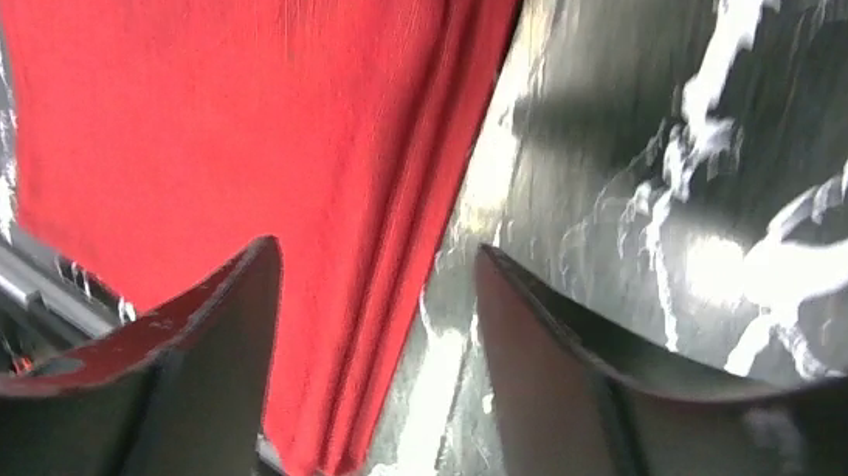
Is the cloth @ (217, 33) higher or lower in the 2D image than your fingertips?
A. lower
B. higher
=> B. higher
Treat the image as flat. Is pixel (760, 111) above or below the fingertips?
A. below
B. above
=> B. above
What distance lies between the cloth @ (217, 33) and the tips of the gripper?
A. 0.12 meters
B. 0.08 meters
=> A. 0.12 meters
